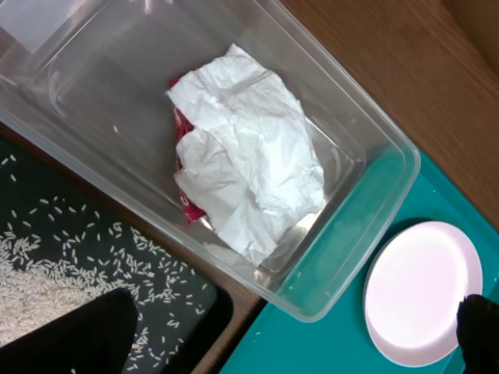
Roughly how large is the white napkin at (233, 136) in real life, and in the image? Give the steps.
Physical size: about 17.6 cm
Edge pixels: (185, 76), (299, 219)
Size in the image = sqrt((299 - 185)^2 + (219 - 76)^2) = 183 px
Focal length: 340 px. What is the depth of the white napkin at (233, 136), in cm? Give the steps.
Depth = focal length * physical size / size in the image = 340 * 17.6 / 183 = 32.7 cm
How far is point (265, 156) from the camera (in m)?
0.313
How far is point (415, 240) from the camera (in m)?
0.431
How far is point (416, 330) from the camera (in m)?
0.444
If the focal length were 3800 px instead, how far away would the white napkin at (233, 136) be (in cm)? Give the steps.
Depth = focal length * physical size / size in the image = 3800 * 17.6 / 183 = 365.5 cm
